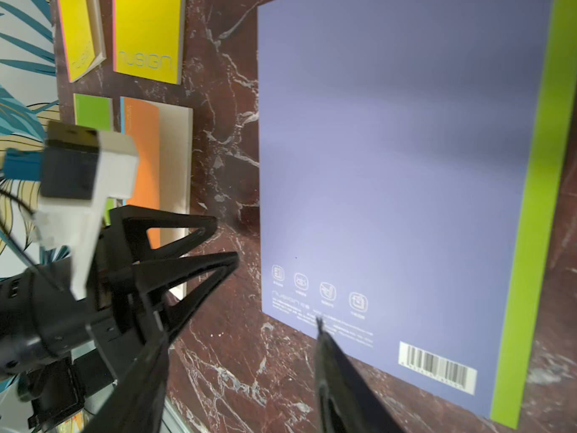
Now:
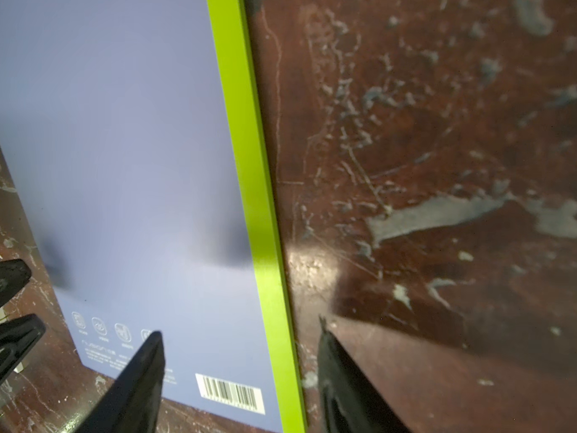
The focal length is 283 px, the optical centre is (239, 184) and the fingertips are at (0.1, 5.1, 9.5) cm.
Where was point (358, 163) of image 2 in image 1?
out of view
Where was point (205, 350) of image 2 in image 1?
[420, 325]
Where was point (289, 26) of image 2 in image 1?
out of view
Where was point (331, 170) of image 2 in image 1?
out of view
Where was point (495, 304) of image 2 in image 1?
out of view
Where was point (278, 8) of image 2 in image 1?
out of view
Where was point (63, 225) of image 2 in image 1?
[293, 198]
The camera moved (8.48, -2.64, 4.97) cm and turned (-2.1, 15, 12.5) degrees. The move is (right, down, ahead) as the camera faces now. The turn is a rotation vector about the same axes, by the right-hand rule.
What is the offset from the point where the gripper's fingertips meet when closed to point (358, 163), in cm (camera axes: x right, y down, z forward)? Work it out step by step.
In image 1: out of view, so can't triangulate
Depth: about 8.7 cm
Right of the camera = (x - centre x) * depth / focal length = (358 - 239) * 8.7 / 283 = 3.7 cm
Down from the camera = (y - centre y) * depth / focal length = (163 - 184) * 8.7 / 283 = -0.6 cm
From the fingertips = (right, down, depth) - fingertips = (3.7, -0.6, 8.7) - (0.1, 5.1, 9.5) = (3.6, -5.7, -0.8) cm
Would the fingertips close on that exact spot? no
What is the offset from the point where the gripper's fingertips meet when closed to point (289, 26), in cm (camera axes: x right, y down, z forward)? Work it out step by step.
In image 1: out of view, so can't triangulate
Depth: about 8.5 cm
Right of the camera: about 1.5 cm
Down from the camera: about -4.4 cm
From the fingertips = (right, down, depth) - fingertips = (1.5, -4.4, 8.5) - (0.1, 5.1, 9.5) = (1.4, -9.5, -1.0) cm
Would the fingertips close on that exact spot? no
